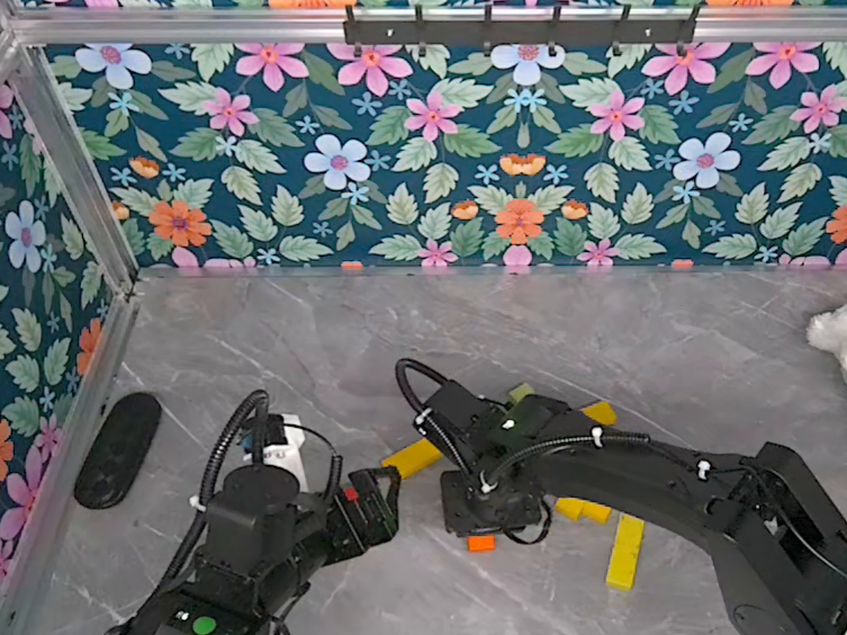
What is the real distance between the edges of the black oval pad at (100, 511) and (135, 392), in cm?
16.7
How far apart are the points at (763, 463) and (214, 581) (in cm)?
40.8
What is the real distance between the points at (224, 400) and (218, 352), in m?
0.089
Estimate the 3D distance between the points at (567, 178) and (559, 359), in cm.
25.1
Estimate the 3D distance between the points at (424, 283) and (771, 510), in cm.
71.3
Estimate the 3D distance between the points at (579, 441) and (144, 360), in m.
0.721
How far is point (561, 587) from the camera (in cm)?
92.1
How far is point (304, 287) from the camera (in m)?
1.217
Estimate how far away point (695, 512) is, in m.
0.568
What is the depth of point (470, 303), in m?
1.204
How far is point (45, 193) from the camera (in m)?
1.075
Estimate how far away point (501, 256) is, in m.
1.244
